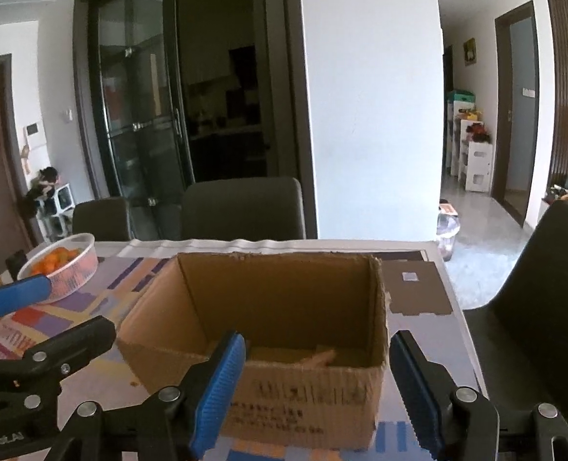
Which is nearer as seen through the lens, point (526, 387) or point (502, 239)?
point (526, 387)

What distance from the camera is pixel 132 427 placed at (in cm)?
6.3

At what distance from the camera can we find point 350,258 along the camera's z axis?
0.296 meters

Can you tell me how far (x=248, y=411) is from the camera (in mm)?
220

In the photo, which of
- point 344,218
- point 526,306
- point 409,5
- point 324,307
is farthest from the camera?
point 344,218

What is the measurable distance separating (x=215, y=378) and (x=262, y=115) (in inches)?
64.58

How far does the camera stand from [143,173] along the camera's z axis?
179.7 centimetres

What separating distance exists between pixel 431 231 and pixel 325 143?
26.28 inches

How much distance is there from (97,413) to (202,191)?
32.61 inches

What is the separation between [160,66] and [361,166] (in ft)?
4.159

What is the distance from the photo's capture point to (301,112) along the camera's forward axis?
1.266 metres

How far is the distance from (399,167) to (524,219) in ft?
5.800

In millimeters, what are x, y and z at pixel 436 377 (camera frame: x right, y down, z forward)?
(46, 45, 75)

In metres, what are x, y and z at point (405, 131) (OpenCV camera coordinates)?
(0.520, -0.443, 1.188)

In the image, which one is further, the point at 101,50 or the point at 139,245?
the point at 101,50

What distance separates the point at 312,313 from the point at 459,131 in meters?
3.757

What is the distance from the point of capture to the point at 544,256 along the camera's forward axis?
1.574 feet

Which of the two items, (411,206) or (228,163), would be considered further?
(228,163)

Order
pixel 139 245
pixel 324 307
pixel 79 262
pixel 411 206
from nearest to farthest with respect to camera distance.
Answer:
pixel 324 307 → pixel 79 262 → pixel 139 245 → pixel 411 206

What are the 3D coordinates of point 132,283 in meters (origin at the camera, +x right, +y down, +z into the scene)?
(-0.339, 0.109, 0.596)

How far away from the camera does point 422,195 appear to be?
4.221 feet

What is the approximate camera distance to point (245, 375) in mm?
191

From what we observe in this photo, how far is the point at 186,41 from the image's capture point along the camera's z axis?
1.467 m
